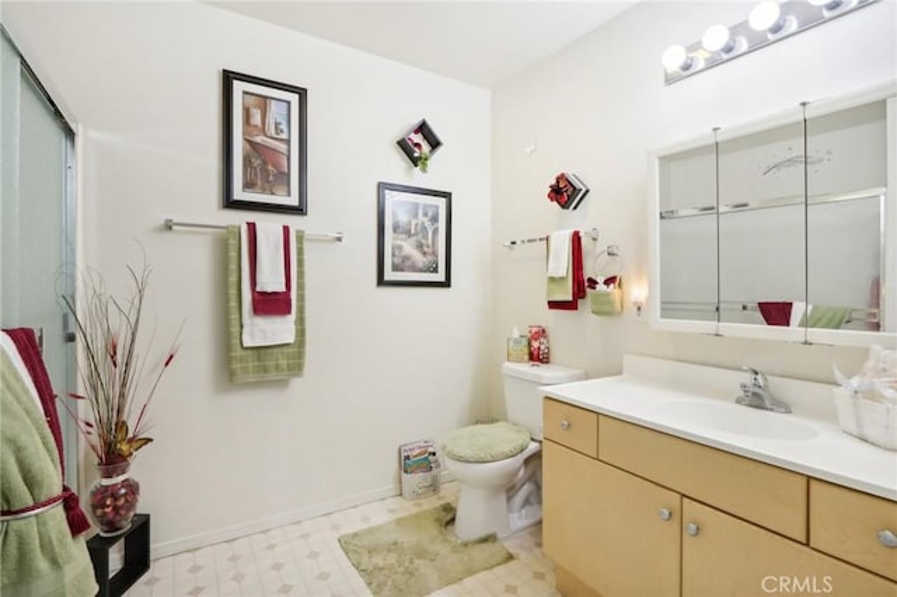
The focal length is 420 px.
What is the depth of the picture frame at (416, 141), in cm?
244.5
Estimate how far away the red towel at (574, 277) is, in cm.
203.9
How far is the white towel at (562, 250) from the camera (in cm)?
208.8
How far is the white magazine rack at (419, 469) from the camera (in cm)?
241.2
